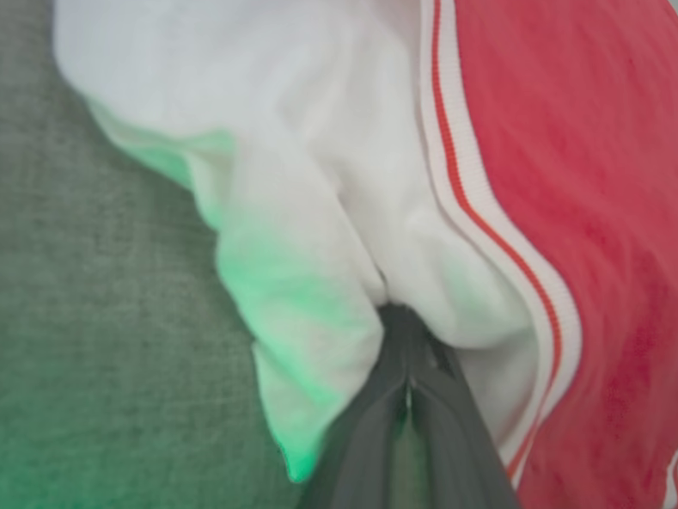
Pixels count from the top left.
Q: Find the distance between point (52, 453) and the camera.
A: 0.071 meters
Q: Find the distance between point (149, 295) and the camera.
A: 0.082 meters
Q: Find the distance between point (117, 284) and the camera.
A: 0.080 meters
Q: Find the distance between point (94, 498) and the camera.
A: 0.072 meters
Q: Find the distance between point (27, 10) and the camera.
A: 0.081 meters
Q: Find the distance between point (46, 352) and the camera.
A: 0.073 meters
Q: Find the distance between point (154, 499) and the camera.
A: 0.075 meters
